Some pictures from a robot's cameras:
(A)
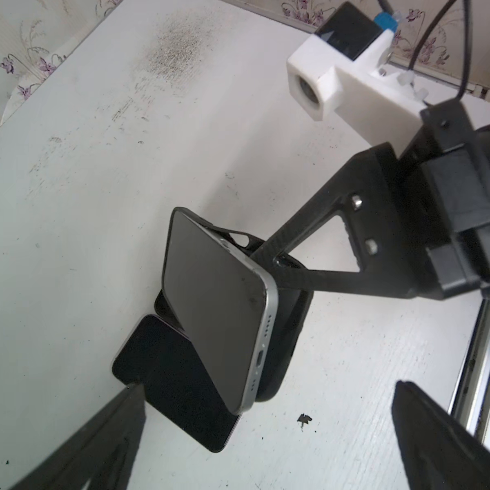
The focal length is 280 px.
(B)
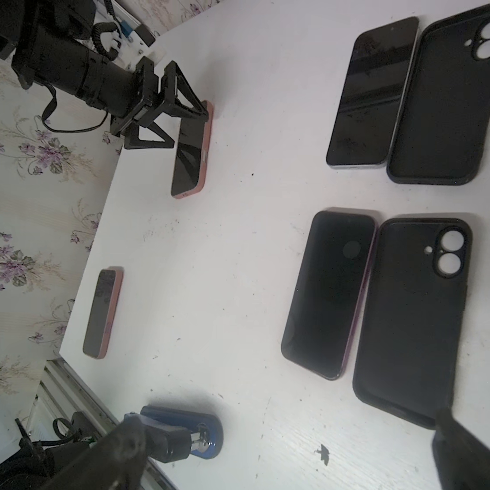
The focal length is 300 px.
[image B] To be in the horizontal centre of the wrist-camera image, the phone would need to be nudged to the left.
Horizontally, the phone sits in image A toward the left.
